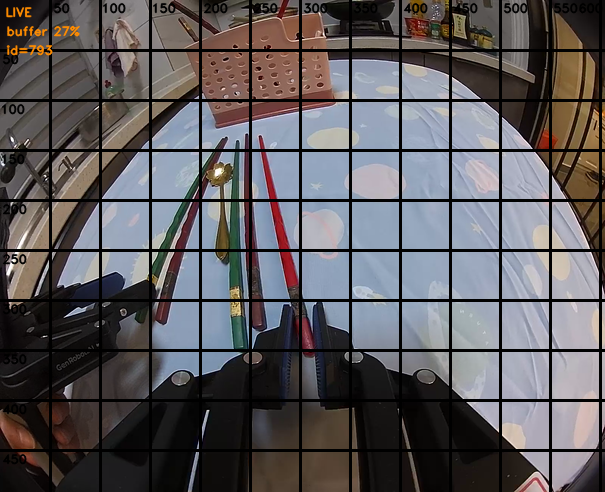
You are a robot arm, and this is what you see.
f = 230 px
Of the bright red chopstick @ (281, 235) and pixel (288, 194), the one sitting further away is pixel (288, 194).
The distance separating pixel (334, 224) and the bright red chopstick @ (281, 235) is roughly four centimetres.
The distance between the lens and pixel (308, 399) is ten centimetres.
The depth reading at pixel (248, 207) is eighteen centimetres.
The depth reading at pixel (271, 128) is twenty-six centimetres.
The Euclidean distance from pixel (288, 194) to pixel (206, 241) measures seven centimetres.
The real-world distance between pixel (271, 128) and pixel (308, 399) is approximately twenty-eight centimetres.
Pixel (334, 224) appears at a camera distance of sixteen centimetres.
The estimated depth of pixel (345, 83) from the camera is thirty-three centimetres.
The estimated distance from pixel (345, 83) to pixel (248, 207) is thirty-three centimetres.
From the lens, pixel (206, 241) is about seventeen centimetres away.
